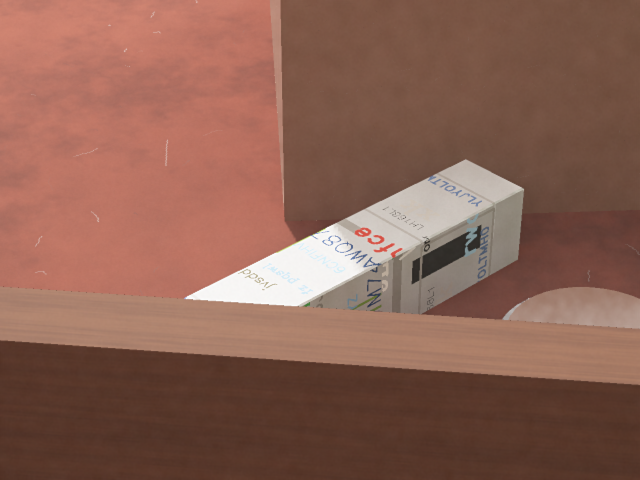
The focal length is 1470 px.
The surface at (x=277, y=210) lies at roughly 31 in from the camera.
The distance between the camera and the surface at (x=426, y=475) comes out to 13 in.
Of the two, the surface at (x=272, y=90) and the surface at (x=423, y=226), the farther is the surface at (x=272, y=90).
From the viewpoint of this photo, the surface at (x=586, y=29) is 29 in away.
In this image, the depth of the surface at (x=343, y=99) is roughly 29 in.
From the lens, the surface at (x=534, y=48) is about 29 in away.
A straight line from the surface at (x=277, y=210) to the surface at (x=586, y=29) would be 7 in long.
